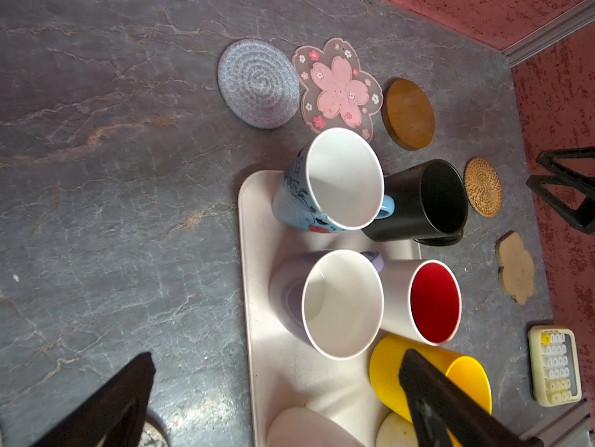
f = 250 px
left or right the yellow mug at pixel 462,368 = Right
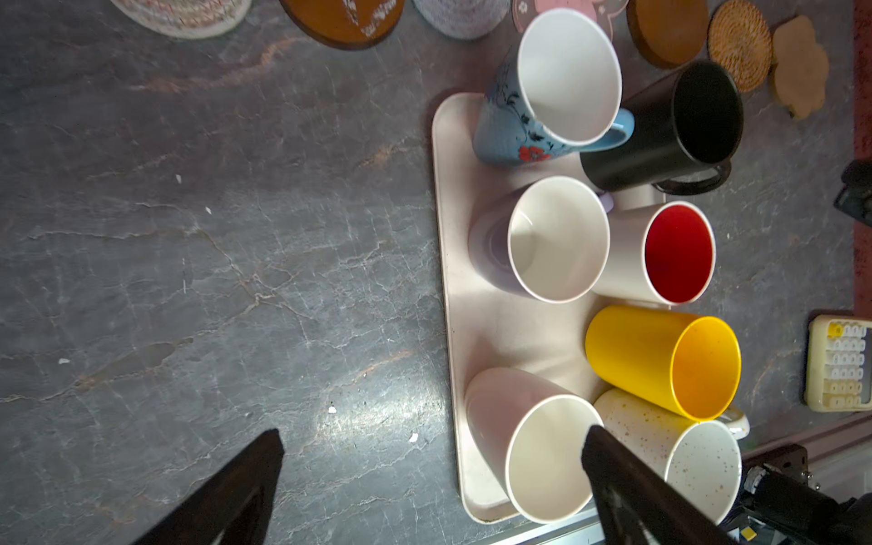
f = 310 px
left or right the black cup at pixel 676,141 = Right
